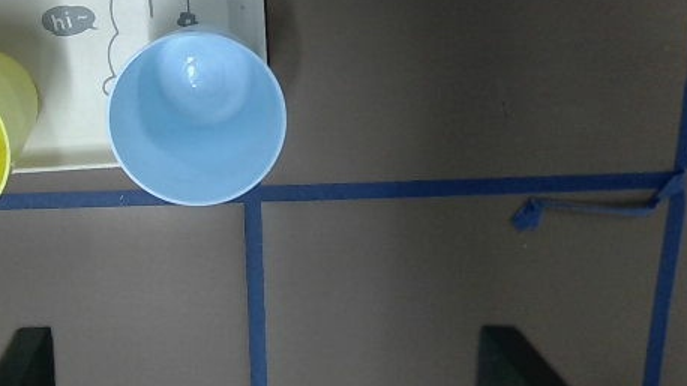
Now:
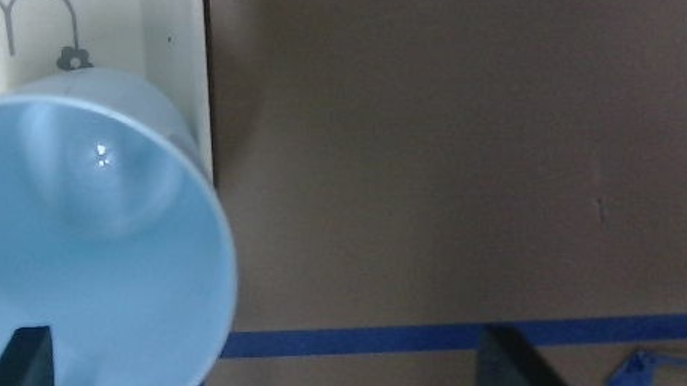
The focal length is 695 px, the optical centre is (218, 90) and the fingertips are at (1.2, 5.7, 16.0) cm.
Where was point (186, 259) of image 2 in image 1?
[256, 127]
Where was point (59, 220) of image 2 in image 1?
[180, 113]
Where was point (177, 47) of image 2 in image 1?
[247, 11]
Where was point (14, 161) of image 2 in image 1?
[155, 78]
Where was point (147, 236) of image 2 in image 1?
[231, 121]
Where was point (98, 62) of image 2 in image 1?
[201, 20]
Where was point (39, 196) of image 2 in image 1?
[169, 100]
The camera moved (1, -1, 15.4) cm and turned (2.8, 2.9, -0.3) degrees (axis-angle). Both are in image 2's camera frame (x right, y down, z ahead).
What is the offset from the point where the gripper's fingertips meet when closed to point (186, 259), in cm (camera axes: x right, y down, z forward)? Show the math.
In image 1: (256, 127)
Lens distortion: small
Corrected for the turn = (256, 127) rotated by (-2.8, -2.9, 0.3) degrees = (221, 161)
Parallax in y = 161 - 259 = -98 px
Pixels from centre = 161 - 90 = 71 px
Depth = (focal length * move down - pixels from centre * move ahead) / parallax = (695 * (-1) - 71 * 15.4) / (-98) = (-695 - 1093.4) / (-98) = -1788.4 / (-98) = 18.2 cm
Right of the camera = (x - centre x) * depth / focal length = (186 - 218) * 18.2 / 695 = -0.8 cm
Down from the camera = (y - centre y) * depth / focal length = (259 - 90) * 18.2 / 695 = 4.4 cm
Offset = (right, down, depth) - fingertips = (-0.8, 4.4, 18.2) - (1.2, 5.7, 16.0) = (-2.0, -1.3, 2.2) cm
Between the fingers? no
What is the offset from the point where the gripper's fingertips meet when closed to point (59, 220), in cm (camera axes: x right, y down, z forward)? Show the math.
In image 1: (180, 113)
Lens distortion: small
Corrected for the turn = (180, 113) rotated by (-2.8, -2.9, 0.3) degrees = (144, 147)
Parallax in x = 144 - 59 = 85 px
Pixels from centre = 144 - 218 = -74 px
Depth = (focal length * move right - pixels from centre * move ahead) / parallax = (695 * 1 - (-74) * 15.4) / 85 = (695 - (-1139.6)) / 85 = 1834.6 / 85 = 21.6 cm
Right of the camera = (x - centre x) * depth / focal length = (59 - 218) * 21.6 / 695 = -4.9 cm
Down from the camera = (y - centre y) * depth / focal length = (220 - 90) * 21.6 / 695 = 4.0 cm
Offset = (right, down, depth) - fingertips = (-4.9, 4.0, 21.6) - (1.2, 5.7, 16.0) = (-6.1, -1.7, 5.6) cm
Between the fingers? no
